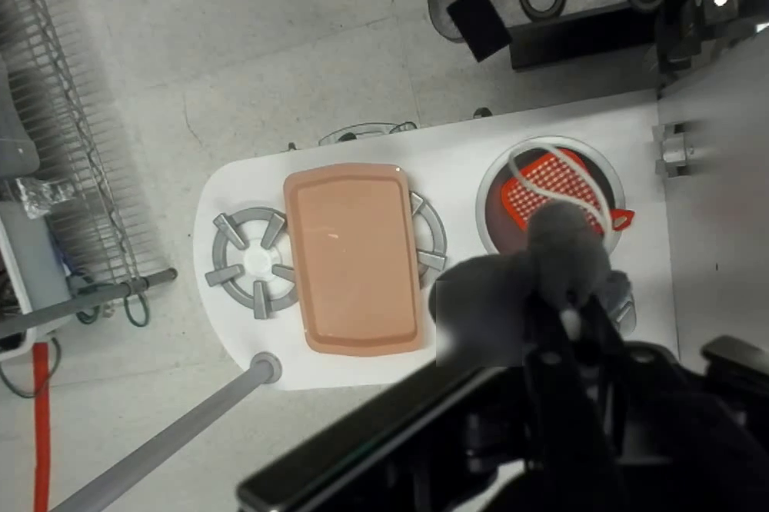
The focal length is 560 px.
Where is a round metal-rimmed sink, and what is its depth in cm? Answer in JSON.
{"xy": [485, 203], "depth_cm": 64.0}
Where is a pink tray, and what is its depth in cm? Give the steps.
Location: (355, 261)
Endpoints: (343, 164), (364, 355)
Apparent size = √((364 - 343)² + (355 - 164)²) = 192 px
Actual size ≈ 22.6 cm
Distance = focal length × actual size / apparent size = 560 × 22.6 / 192 = 65.9 cm
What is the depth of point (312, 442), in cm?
9.8
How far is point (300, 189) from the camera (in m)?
0.649
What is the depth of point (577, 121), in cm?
60.1
